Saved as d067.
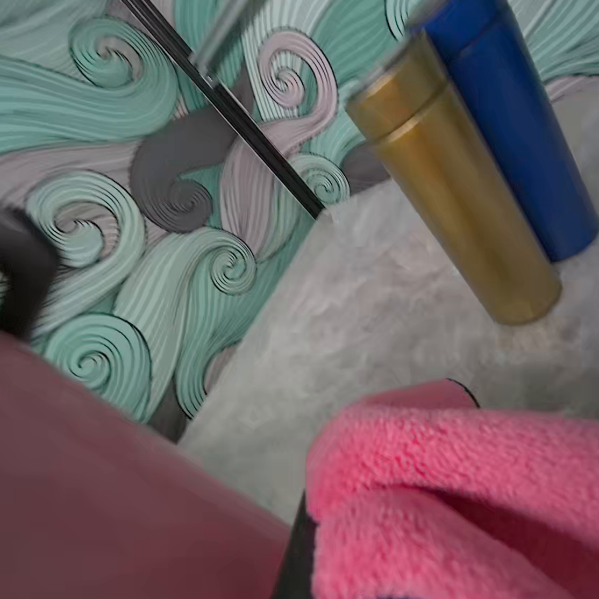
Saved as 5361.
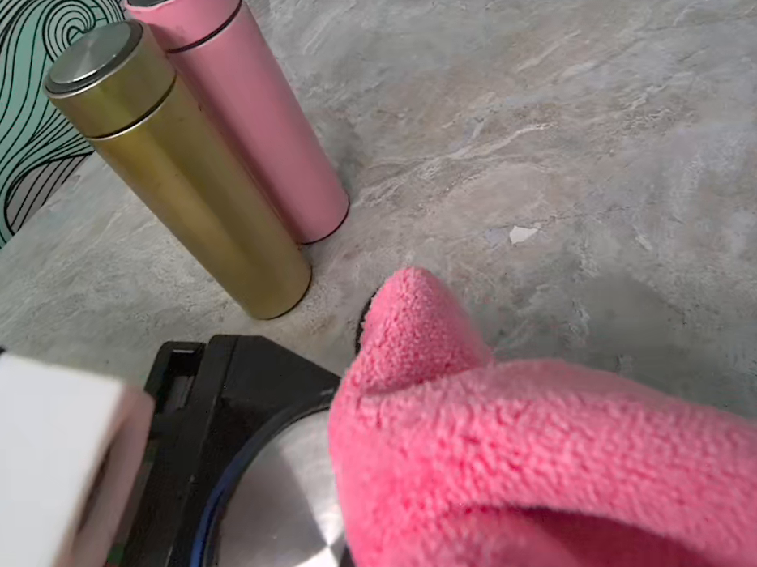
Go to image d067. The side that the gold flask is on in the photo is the right.
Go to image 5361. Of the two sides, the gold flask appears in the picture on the left.
